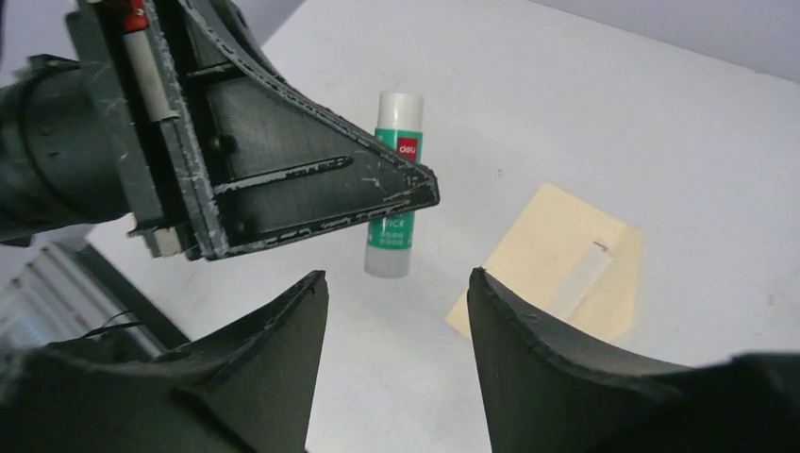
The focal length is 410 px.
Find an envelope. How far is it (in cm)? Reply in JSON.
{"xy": [558, 256], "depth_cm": 48.3}
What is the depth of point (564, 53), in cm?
59.3
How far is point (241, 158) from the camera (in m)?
0.149
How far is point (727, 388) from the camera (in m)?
0.036
